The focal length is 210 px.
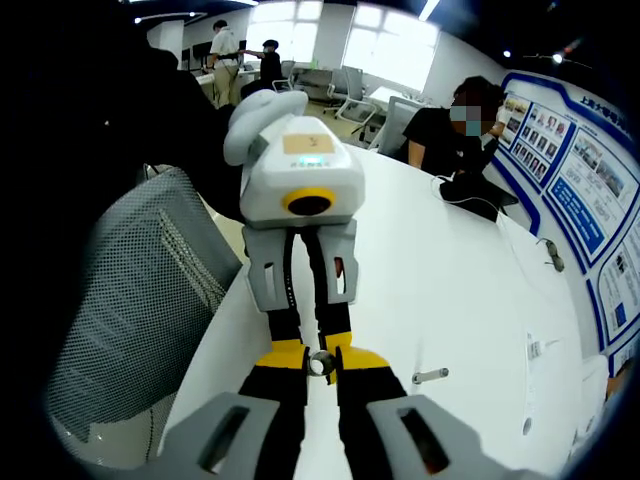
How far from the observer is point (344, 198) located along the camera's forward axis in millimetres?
110

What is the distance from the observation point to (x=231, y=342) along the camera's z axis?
0.694ft

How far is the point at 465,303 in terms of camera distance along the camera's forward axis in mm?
297

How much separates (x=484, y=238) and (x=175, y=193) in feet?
2.05

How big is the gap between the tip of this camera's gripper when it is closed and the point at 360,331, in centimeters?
13.6

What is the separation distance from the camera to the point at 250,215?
0.12m

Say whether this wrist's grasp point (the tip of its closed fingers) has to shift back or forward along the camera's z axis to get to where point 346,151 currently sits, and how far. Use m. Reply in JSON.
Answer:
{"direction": "back", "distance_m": 0.029}

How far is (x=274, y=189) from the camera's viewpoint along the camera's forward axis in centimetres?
9.2

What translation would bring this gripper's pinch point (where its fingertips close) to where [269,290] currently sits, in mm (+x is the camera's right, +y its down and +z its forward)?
(-41, -33, 13)

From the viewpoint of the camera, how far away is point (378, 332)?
0.25 metres

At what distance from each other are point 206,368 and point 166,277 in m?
0.11

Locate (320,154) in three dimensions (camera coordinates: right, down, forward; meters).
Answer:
(-0.001, -0.044, 0.092)

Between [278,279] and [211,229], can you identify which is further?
[211,229]

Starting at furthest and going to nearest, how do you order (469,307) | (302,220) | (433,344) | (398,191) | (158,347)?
(398,191)
(469,307)
(433,344)
(158,347)
(302,220)

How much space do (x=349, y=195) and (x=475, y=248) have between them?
0.44m

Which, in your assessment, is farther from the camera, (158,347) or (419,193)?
(419,193)

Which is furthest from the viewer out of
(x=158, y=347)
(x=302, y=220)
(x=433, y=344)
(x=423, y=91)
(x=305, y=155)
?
(x=423, y=91)

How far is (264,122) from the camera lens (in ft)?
0.30

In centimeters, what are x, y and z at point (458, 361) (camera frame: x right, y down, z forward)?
(19.9, 16.8, 23.0)

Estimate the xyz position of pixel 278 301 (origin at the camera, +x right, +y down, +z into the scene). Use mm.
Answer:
(-31, 37, 138)

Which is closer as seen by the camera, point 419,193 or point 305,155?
point 305,155

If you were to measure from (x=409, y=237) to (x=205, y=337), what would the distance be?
0.37 m

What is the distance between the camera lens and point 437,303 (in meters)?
0.29

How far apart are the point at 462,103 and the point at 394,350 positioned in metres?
0.83

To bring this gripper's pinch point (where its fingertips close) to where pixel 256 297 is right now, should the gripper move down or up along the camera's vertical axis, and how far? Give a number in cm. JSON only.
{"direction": "up", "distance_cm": 2.8}

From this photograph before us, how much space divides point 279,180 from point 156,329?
0.731 feet

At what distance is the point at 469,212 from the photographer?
19.31 inches
